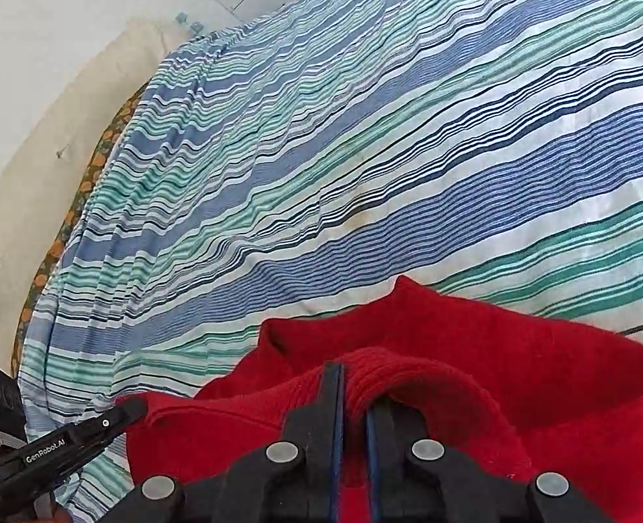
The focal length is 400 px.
<question>How far off is the surface at (90, 151) from whoever took this picture in cm?</question>
<answer>106.9 centimeters</answer>
<question>Which would the camera see as farther away: the surface at (592, 95) or the surface at (372, 274)?</question>
<answer>the surface at (372, 274)</answer>
<question>From the camera's point of view, how much farther is the surface at (275, 186) than the surface at (537, 252) in cm?</question>
<answer>30.6 centimeters</answer>
<question>Looking at this photo, what's the depth of the surface at (195, 254) in cm?</question>
<answer>57.7 centimeters</answer>
<question>Report the depth value at the surface at (161, 378). (in cm)</question>
<answer>46.5 centimeters</answer>
